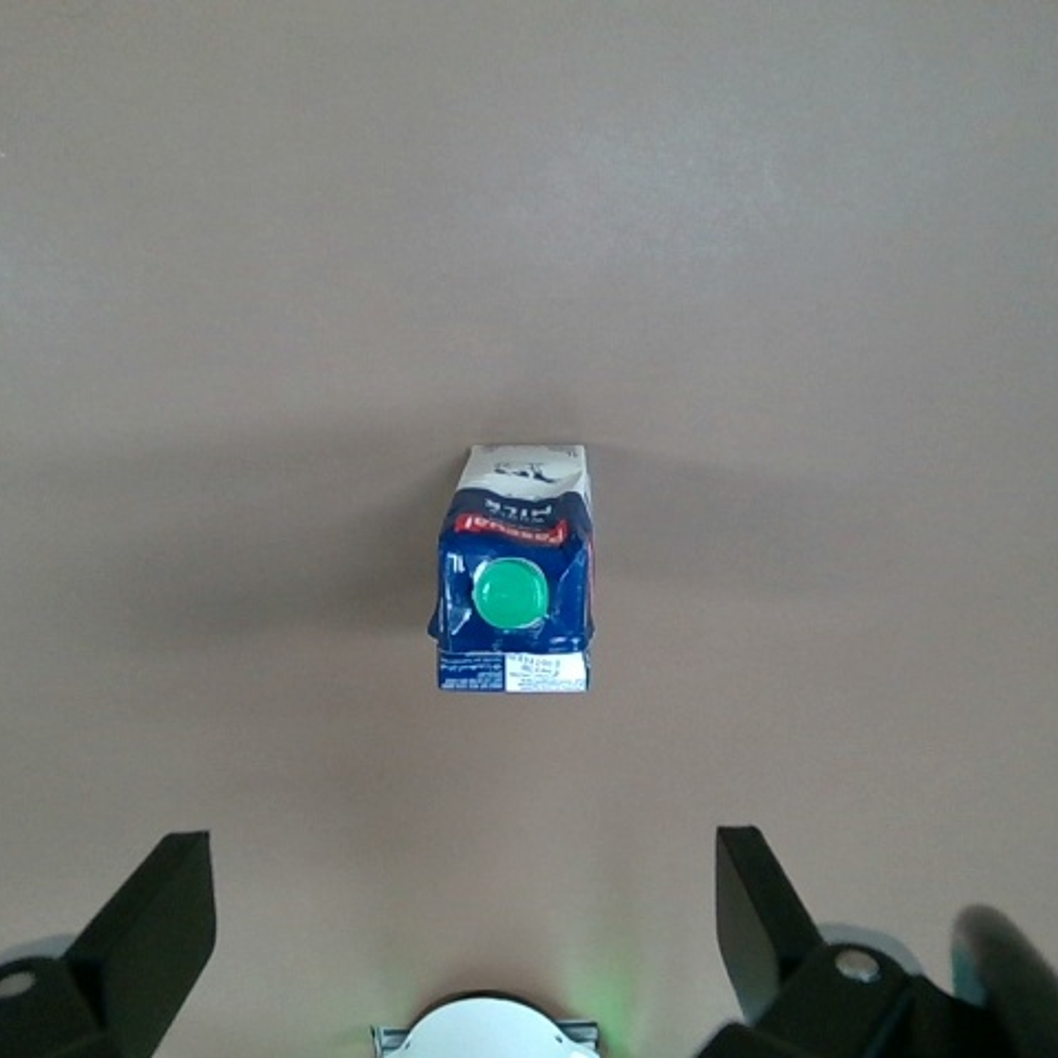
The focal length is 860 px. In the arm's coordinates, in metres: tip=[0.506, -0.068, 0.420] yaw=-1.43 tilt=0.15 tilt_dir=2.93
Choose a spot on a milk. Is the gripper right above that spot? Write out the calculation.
Milk: pixel (512, 574)
Spot straight below the gripper: (524, 494)
Gap right in the picture ≈ -0.003 m
Gap up in the picture ≈ -0.018 m
Picture right, in the arm's axes = (cos(yaw), sin(yaw)) = (cos(-1.43), sin(-1.43)) = (0.140, -0.990)
Picture up, in the arm's axes = (-sin(yaw), cos(yaw)) = (0.990, 0.140)
Move = gap right × picture right + gap up × picture up = -0.003 × (0.140, -0.990) + (-0.018) × (0.990, 0.140) = (-0.018, 0.000) m
New position = tip + move = (0.506, -0.068) + (-0.018, 0.000) = (0.488, -0.068) m
Distance to move = √((-0.018)² + 0.000²) = 0.018 m
Lined up (within 0.02 m)? 0.018 < 0.02, so yes
